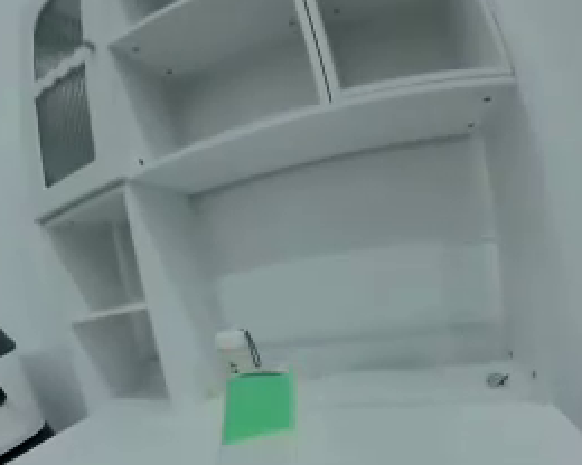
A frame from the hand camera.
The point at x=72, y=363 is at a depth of 70.0 cm.
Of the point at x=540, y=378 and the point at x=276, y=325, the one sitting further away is the point at x=276, y=325.
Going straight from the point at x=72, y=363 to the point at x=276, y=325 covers 53.7 cm.
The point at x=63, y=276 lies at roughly 74.0 cm from the camera.
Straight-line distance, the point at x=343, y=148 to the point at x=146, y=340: 75.1 cm.
